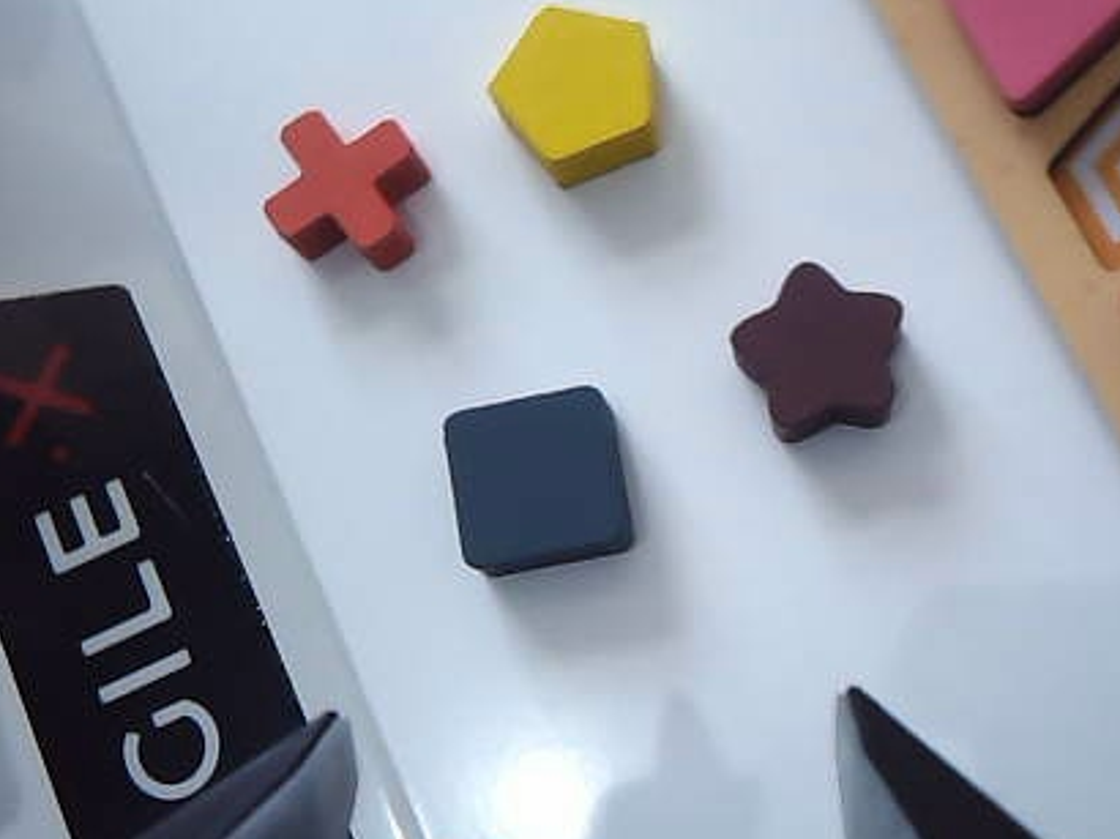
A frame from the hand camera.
Does the yellow pentagon measure less than 5 cm in width?
Answer:
Yes.
quick one: does the yellow pentagon move right or left to get to the red cross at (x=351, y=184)?
Answer:
left
